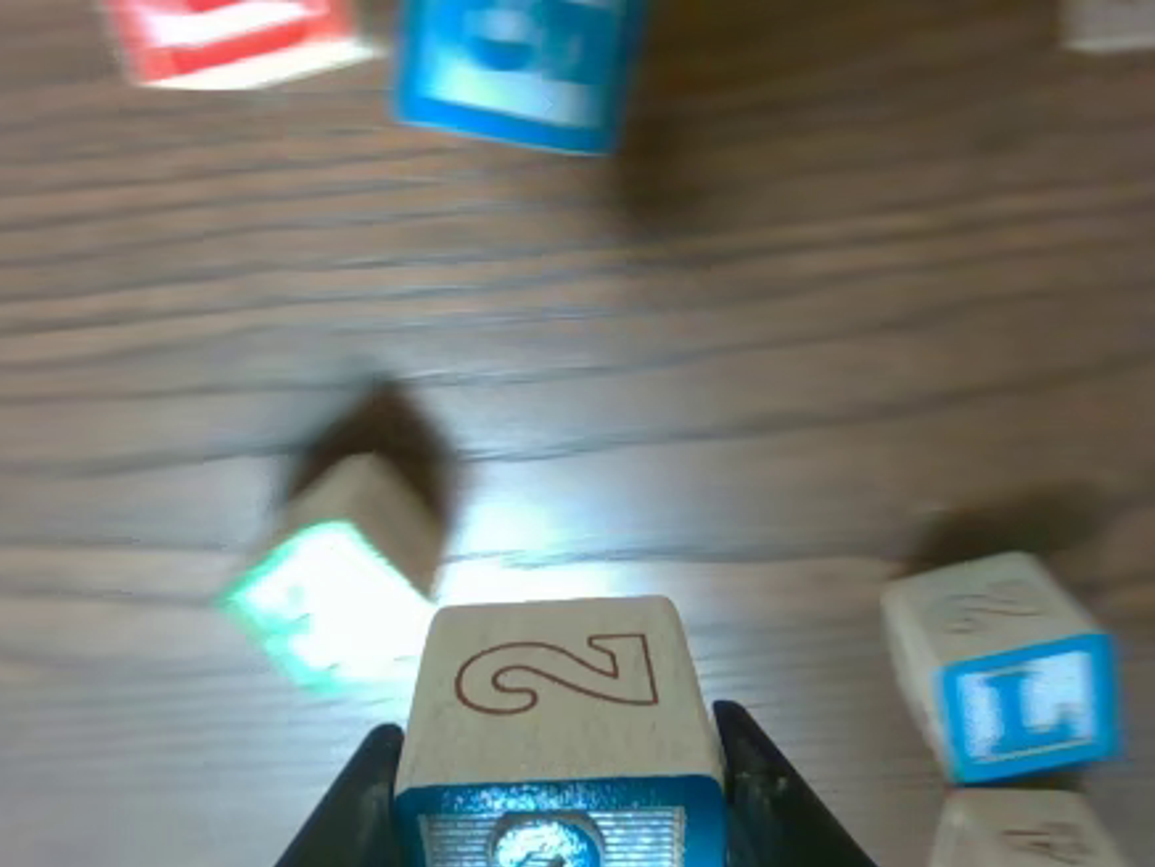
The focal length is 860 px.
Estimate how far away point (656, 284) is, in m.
0.17
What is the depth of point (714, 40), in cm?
14.8
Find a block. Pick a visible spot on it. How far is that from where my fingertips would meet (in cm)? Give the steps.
Where the fingertips would meet: at (531, 786), depth ≈ 9.5 cm
Block: at (561, 754), depth ≈ 8.1 cm
Ahead = object depth - fingertip depth = 8.1 - 9.5 = -1.4 cm
Right of the fingertips ≈ 0.3 cm
Down from the fingertips ≈ -0.8 cm
Distance = √(ahead² + right² + down²) = √((-1.4)² + 0.3² + (-0.8)²) = 1.6 cm
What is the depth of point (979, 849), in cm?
19.3
